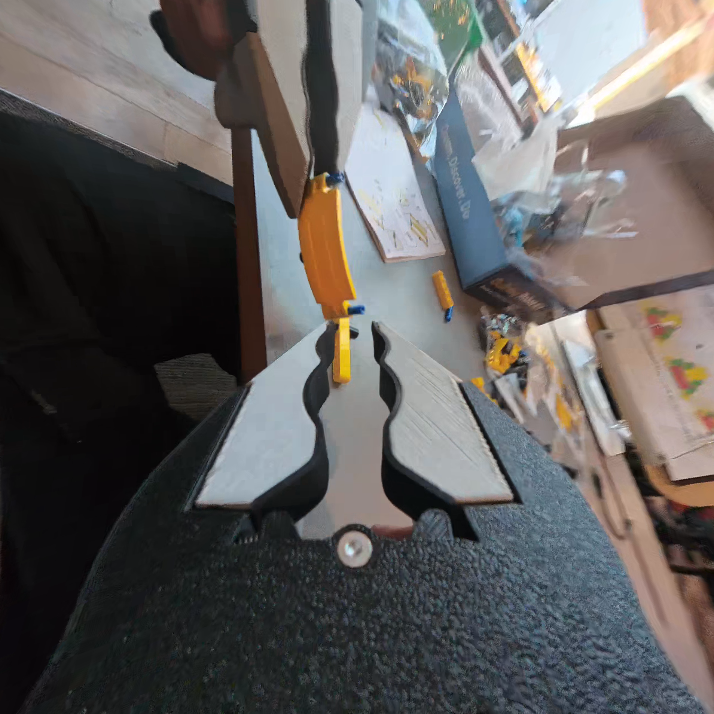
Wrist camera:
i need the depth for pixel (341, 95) about 14.6 cm
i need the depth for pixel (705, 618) about 296.1 cm
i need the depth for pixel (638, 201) about 48.2 cm
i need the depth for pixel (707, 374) about 45.0 cm
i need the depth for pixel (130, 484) about 16.6 cm
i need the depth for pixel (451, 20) about 29.4 cm
